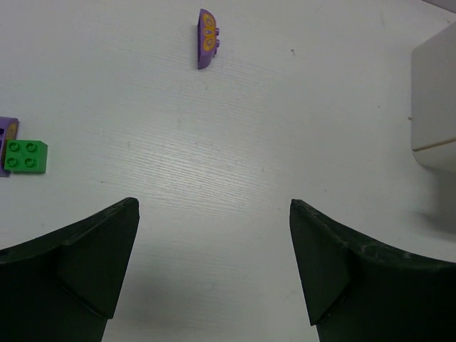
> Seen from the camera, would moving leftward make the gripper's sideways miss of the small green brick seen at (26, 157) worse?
no
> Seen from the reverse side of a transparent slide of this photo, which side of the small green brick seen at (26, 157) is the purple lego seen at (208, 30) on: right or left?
left
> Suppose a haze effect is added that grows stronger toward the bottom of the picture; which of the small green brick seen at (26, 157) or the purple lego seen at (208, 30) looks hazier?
the small green brick
